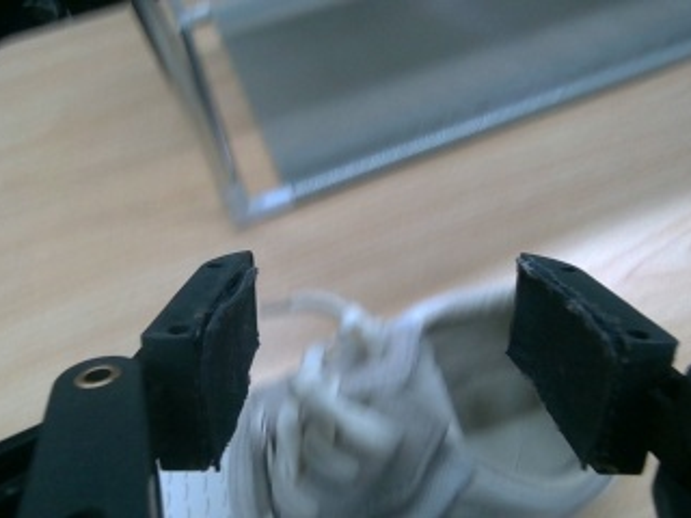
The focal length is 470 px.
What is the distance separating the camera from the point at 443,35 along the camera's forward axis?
1.092ft

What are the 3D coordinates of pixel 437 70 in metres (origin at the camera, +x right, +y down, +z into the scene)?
(0.060, -0.124, 0.308)

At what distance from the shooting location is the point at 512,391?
6.88 inches

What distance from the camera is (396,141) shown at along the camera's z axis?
0.891ft

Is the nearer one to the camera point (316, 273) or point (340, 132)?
point (316, 273)

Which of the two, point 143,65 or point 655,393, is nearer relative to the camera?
point 655,393

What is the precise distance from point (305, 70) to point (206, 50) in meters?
0.095

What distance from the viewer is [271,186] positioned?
0.264 metres

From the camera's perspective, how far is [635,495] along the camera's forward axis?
0.157 m

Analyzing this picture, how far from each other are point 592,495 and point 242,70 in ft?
1.064

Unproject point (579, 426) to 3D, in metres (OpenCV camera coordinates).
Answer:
(0.039, 0.028, 0.078)

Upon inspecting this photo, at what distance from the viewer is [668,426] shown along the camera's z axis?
0.218 feet

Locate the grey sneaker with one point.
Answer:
[391,411]

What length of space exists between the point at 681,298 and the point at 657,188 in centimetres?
6.4

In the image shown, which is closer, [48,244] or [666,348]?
[666,348]

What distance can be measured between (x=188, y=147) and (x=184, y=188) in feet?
0.125

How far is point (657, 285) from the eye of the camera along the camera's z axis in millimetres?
197

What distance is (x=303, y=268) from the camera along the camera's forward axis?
0.228 m
